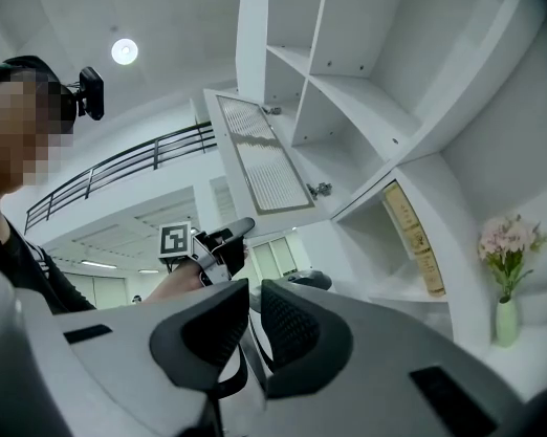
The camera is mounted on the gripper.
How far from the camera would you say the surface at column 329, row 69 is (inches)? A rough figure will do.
13

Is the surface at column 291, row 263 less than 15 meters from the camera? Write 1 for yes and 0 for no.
1

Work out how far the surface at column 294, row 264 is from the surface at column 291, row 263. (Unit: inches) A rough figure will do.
5

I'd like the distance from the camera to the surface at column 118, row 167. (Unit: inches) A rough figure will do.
79

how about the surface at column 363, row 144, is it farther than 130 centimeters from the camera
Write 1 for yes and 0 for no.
0

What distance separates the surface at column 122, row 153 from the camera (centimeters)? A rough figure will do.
206

